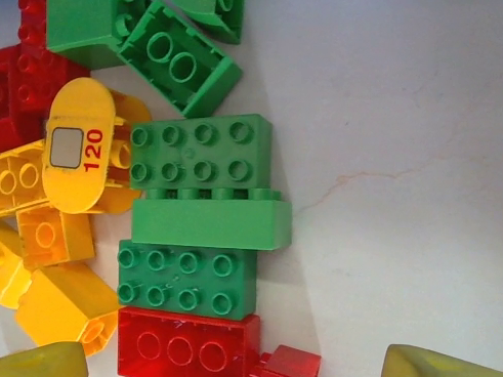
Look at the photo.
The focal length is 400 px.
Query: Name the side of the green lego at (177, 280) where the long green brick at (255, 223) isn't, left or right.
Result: left
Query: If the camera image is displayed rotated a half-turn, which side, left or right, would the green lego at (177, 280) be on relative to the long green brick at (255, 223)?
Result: right
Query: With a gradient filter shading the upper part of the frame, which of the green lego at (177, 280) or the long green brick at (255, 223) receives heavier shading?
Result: the long green brick
